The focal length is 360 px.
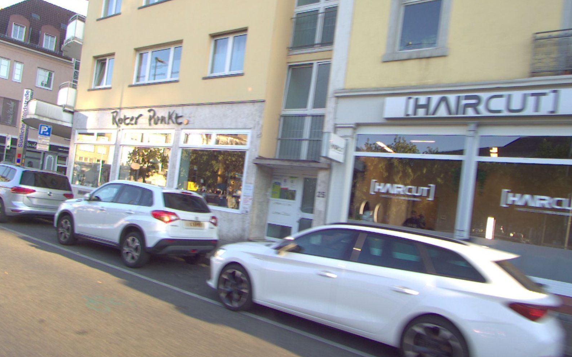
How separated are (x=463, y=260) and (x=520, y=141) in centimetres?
661

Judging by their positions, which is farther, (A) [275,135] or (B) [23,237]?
(A) [275,135]

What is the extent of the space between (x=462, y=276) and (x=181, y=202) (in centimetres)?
530

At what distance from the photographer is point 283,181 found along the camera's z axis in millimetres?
11460

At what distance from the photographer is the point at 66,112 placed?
56.3 feet

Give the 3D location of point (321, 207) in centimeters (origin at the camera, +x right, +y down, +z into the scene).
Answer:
(98, 77, 966)

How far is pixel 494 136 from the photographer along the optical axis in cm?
788

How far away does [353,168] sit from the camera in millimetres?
9534

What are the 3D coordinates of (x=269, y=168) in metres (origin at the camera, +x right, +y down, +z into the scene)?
(-0.53, -0.30, 11.53)

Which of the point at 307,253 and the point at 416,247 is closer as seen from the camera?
the point at 416,247

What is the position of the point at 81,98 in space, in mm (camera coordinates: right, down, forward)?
(-9499, -3573, 17014)

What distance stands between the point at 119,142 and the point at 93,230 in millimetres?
8462

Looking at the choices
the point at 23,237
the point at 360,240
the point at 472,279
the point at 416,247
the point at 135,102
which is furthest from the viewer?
the point at 135,102

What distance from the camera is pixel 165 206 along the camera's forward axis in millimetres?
6807

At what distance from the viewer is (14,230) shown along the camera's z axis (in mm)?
9052

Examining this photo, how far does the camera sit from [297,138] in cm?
1131

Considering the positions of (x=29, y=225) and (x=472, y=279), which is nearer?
(x=472, y=279)

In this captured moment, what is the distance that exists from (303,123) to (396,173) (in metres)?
4.85

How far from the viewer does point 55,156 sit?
104 ft

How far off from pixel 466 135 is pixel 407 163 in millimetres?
5341

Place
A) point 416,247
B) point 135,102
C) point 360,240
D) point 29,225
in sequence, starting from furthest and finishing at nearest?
point 135,102 > point 29,225 > point 360,240 > point 416,247

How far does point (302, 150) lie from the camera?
1121cm

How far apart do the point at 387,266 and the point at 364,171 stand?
5.87m
